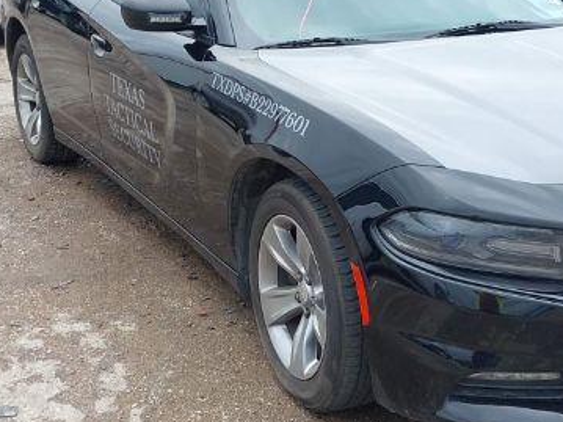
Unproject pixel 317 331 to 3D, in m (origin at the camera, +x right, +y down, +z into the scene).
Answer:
(0.11, 0.38, 3.50)

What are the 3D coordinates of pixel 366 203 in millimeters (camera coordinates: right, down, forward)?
(242, -23, 3139)

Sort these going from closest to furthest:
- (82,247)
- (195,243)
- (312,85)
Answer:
(312,85) < (195,243) < (82,247)

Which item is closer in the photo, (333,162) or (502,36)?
(333,162)

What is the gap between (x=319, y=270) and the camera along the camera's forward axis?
337 cm

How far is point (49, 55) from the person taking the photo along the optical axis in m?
5.74

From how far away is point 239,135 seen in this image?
3737 millimetres

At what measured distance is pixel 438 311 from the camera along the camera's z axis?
3.00 metres

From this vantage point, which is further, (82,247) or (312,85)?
(82,247)

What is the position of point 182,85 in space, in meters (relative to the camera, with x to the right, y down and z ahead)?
(-0.37, -0.47, 4.15)

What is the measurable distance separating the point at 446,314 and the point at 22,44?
400cm

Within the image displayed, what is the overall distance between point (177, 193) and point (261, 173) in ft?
2.35

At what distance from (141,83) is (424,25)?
1.18 m

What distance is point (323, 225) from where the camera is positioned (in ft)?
10.8

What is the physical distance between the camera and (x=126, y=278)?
4.82 meters

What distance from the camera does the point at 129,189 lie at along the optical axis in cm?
493

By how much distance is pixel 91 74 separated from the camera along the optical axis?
512 cm

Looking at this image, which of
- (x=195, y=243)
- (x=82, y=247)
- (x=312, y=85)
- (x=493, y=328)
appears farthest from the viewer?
(x=82, y=247)

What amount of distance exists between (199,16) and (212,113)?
1.57 ft

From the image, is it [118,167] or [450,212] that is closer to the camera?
[450,212]

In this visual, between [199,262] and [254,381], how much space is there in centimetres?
117

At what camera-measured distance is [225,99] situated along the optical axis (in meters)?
3.86

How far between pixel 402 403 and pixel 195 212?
1.35m
